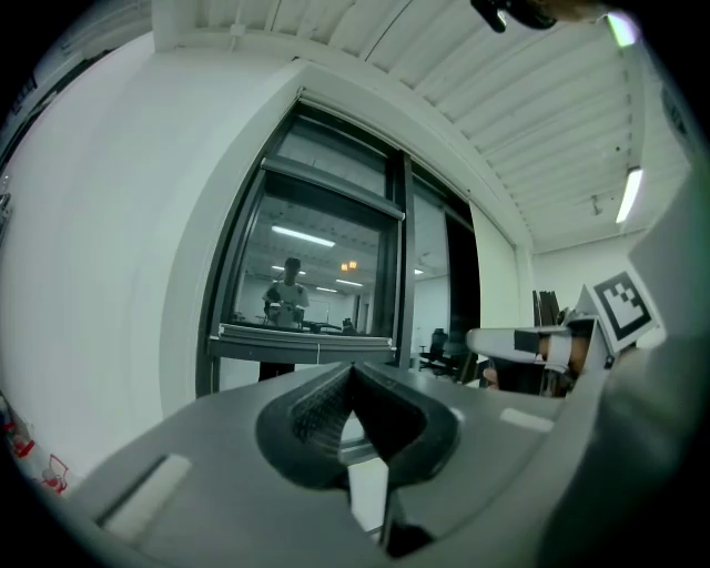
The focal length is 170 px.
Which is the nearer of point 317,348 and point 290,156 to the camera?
point 317,348

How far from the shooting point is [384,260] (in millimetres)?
853

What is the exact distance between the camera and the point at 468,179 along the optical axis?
1.20 m

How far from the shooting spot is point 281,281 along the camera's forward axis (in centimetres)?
62.1

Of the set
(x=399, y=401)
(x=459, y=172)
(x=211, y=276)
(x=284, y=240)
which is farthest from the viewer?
(x=459, y=172)

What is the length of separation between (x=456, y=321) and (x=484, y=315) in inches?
9.43

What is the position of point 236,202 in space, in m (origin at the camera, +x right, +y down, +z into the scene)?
(-0.416, -0.287, 0.490)

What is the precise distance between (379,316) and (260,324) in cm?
53.3

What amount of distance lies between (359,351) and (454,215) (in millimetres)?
1616

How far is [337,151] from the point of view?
3.179 feet

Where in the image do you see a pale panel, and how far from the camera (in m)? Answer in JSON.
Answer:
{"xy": [495, 292], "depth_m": 1.279}

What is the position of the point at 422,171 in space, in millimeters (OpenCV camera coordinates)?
(541, -885, 1127)

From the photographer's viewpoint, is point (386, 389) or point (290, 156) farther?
point (290, 156)

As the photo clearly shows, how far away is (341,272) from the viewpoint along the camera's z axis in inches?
29.46

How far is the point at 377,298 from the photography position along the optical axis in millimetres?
821

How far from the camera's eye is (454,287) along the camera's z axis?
1.32 m

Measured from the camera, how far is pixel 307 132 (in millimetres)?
877

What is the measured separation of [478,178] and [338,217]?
1455 millimetres
